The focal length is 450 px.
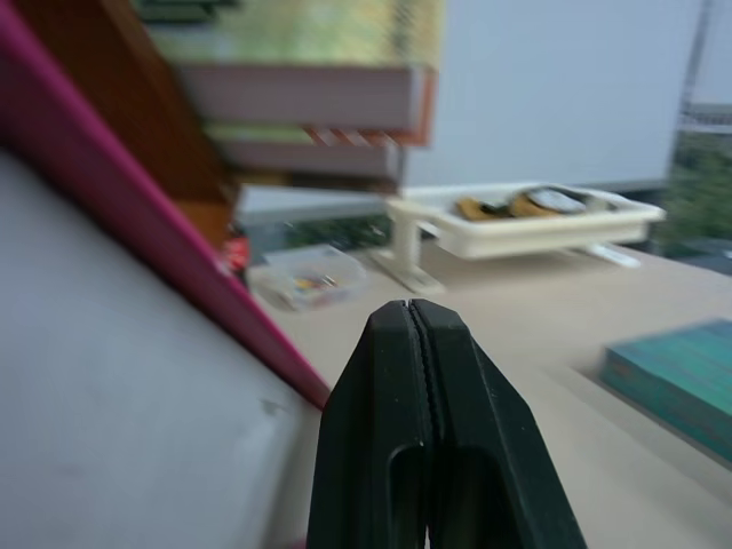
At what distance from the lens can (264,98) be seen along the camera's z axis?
0.165 m

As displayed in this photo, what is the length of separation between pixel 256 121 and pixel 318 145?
27 mm

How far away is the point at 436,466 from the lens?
2.46 inches

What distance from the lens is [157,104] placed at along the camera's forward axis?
15.9 cm

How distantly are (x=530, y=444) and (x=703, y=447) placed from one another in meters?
0.343

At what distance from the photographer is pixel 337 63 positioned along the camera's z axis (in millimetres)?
152

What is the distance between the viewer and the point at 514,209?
27.33 inches

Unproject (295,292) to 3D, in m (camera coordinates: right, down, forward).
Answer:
(-0.089, 0.017, 0.565)

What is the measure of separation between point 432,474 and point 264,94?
0.478ft

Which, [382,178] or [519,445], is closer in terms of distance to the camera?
[519,445]

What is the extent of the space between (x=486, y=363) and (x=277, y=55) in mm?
134

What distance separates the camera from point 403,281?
24.94 inches

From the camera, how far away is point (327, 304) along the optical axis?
55.1cm

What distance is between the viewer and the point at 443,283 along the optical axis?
2.069 ft

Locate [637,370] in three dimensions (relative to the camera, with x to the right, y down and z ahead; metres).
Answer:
(0.224, 0.076, 0.369)

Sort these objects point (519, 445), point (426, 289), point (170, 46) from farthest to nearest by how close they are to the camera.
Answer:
point (426, 289) > point (170, 46) > point (519, 445)

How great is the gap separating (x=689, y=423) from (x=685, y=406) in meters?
0.012

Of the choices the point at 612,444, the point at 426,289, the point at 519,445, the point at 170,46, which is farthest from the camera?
the point at 426,289

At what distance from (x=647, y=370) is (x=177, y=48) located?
0.391 meters

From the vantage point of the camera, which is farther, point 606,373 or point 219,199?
point 606,373

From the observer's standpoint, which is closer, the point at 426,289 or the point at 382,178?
the point at 382,178

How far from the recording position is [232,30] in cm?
16.1

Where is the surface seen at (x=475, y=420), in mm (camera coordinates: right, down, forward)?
(15, 19, 61)
